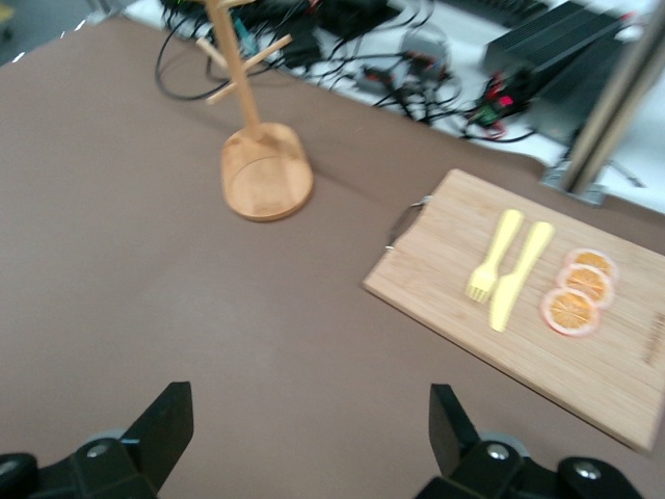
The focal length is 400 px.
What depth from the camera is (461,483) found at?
8.8 cm

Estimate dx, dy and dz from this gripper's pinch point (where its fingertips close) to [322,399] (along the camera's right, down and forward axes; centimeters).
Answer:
(-0.4, 9.9, 28.2)

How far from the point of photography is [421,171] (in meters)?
0.63

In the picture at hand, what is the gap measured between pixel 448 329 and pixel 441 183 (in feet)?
0.75

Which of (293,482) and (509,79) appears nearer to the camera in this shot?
(293,482)

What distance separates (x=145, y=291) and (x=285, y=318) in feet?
0.66

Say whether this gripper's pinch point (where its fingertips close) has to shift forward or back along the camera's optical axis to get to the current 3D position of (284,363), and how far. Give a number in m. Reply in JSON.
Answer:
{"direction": "forward", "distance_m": 0.309}

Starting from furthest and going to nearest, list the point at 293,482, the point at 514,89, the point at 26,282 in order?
1. the point at 514,89
2. the point at 26,282
3. the point at 293,482

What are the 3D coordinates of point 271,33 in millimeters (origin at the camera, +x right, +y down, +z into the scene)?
(-144, -495, 900)

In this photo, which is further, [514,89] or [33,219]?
[514,89]

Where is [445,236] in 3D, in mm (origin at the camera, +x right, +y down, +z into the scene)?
(146, -23, 536)

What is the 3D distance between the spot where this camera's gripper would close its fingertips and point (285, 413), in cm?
30.1

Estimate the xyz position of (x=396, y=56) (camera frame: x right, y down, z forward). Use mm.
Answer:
(115, -376, 763)

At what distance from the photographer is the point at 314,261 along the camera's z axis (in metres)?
0.55

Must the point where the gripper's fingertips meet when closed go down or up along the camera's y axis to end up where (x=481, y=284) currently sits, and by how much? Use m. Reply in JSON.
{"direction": "up", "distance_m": 0.026}

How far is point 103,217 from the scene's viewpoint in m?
0.63

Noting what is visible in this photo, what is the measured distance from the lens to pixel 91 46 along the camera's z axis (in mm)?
944

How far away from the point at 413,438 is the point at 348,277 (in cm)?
20.8

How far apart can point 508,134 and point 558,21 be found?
278 millimetres

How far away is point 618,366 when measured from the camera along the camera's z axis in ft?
1.40

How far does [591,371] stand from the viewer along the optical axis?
0.42m

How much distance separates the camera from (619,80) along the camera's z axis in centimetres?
43.4

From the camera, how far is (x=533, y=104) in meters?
0.64

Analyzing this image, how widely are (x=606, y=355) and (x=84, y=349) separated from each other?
2.009ft

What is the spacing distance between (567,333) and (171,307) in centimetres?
48.1

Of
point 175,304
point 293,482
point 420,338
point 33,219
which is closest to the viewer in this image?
point 293,482

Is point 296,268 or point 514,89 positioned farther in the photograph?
point 514,89
